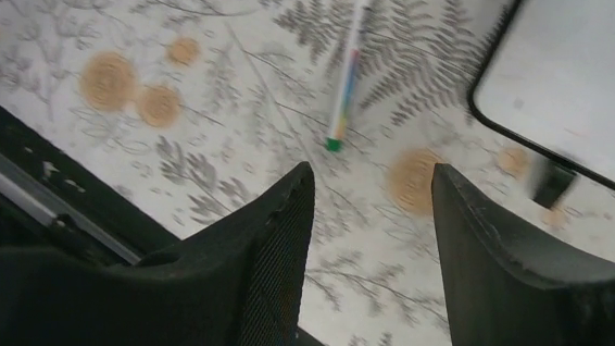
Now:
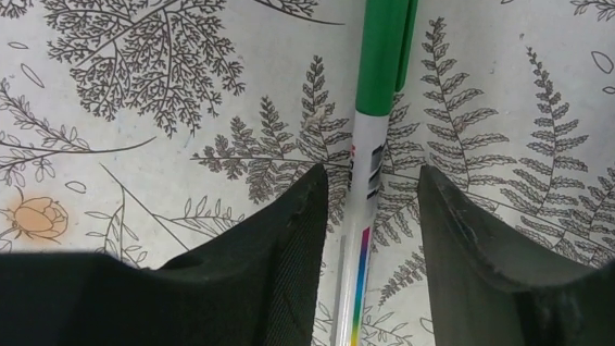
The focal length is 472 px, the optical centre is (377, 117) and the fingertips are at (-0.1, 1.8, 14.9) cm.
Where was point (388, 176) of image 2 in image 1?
[371, 34]
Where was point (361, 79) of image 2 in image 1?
out of view
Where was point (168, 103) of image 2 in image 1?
out of view
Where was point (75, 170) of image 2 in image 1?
[211, 24]
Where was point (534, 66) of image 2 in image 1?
out of view
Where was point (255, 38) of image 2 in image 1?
out of view
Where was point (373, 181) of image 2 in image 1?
[361, 33]
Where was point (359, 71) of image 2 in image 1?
out of view
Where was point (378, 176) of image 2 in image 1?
[365, 33]
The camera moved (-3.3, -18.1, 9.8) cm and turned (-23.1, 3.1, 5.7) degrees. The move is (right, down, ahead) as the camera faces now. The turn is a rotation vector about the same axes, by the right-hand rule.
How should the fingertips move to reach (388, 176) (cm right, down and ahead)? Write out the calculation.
Match in image 1: (371, 34)
Lens distortion: small
Corrected for the turn = (371, 34) rotated by (23.1, -3.1, -5.7) degrees = (321, -188)
Parallax in y = -188 - 176 = -364 px
Pixels from centre = -188 - 117 = -305 px
Depth = (focal length × move down - pixels from centre × move ahead) / parallax = (472 × (-18.1) - (-305) × 9.8) / (-364) = (-8543.2 - (-2989)) / (-364) = -5554.2 / (-364) = 15.3 cm
Right of the camera = (x - centre x) × depth / focal length = (388 - 377) × 15.3 / 472 = 0.4 cm
Down from the camera = (y - centre y) × depth / focal length = (176 - 117) × 15.3 / 472 = 1.9 cm
Offset = (right, down, depth) - fingertips = (0.4, 1.9, 15.3) - (-0.1, 1.8, 14.9) = (0.5, 0.1, 0.4) cm
Would the fingertips close on that exact spot? yes
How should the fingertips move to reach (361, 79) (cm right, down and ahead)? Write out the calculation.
Match in image 1: out of view, so can't triangulate
Depth by eye ≈ 13.4 cm
Right of the camera = (x - centre x) × depth / focal length = (361 - 377) × 13.4 / 472 = -0.5 cm
Down from the camera = (y - centre y) × depth / focal length = (79 - 117) × 13.4 / 472 = -1.1 cm
Offset = (right, down, depth) - fingertips = (-0.5, -1.1, 13.4) - (-0.1, 1.8, 14.9) = (-0.4, -2.9, -1.5) cm
Would the fingertips close on that exact spot? no
